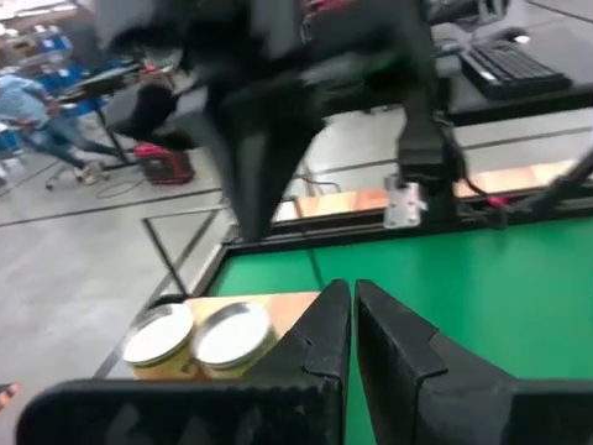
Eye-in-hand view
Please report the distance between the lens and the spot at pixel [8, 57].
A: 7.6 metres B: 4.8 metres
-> B: 4.8 metres
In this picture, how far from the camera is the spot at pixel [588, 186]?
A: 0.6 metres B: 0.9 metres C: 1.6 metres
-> A: 0.6 metres
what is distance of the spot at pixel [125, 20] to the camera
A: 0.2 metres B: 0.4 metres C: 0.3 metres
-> A: 0.2 metres
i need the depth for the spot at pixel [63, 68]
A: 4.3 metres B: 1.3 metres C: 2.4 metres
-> A: 4.3 metres
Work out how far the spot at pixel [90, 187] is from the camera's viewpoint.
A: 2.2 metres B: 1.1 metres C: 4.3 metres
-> C: 4.3 metres
